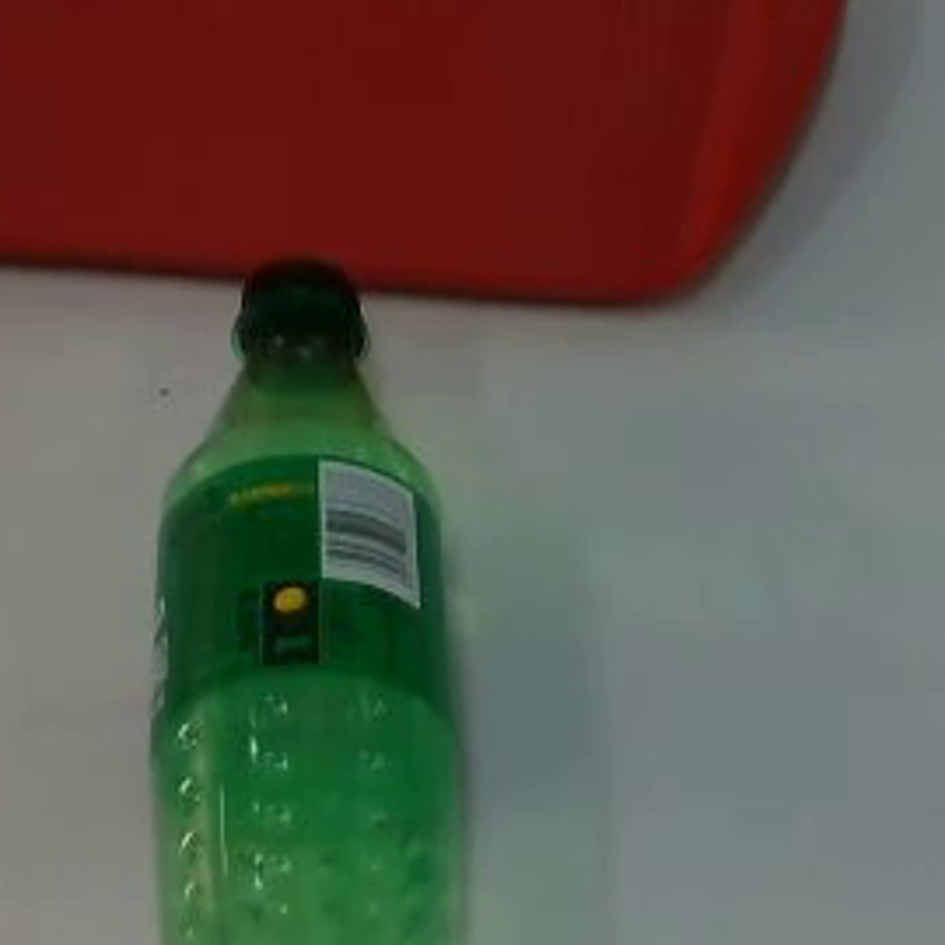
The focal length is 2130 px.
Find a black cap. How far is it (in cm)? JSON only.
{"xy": [295, 306], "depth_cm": 51.6}
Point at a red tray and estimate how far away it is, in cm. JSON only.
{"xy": [428, 19], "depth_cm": 65.4}
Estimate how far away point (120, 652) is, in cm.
50.2
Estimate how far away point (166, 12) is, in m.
0.658
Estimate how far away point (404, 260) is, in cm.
58.3
